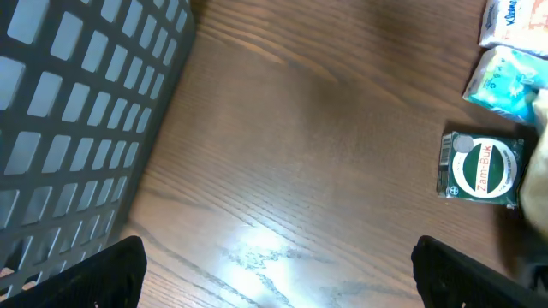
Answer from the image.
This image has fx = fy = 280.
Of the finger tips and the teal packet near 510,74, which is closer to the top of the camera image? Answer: the teal packet near 510,74
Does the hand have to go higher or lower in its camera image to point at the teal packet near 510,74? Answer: up
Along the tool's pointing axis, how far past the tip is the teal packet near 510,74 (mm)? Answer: 190
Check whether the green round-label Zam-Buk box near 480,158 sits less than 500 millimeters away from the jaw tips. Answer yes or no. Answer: yes
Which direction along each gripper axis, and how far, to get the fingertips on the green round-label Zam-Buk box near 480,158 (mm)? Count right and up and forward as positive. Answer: +192, -44, +159
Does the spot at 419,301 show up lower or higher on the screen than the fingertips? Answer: lower
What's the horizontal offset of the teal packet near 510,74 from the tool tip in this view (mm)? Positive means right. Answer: +217
